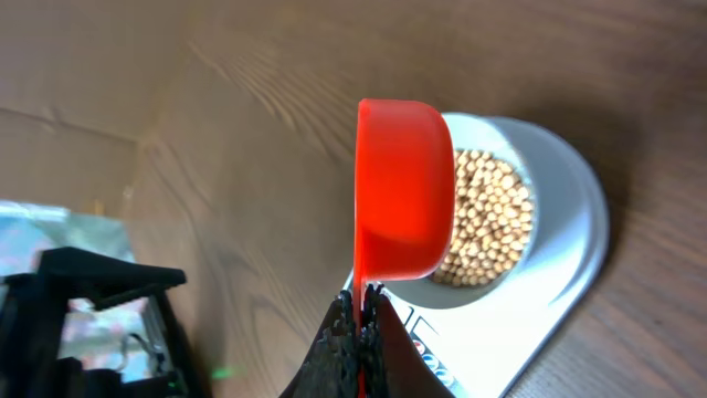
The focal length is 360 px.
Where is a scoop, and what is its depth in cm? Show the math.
Pixel: (403, 142)
Endpoints: (356, 214), (452, 216)
Apparent span = sqrt((452 - 356)**2 + (216 - 214)**2) = 96 px
True span ~ 2.6 cm
Distance = focal length * true span / apparent span = 360 * 2.6 / 96 = 9.8 cm
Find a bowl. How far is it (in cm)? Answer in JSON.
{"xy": [475, 133], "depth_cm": 21.7}
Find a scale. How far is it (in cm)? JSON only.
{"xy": [479, 338], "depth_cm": 24.4}
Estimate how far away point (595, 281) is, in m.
0.225
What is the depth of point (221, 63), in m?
0.639
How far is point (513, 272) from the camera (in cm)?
17.8
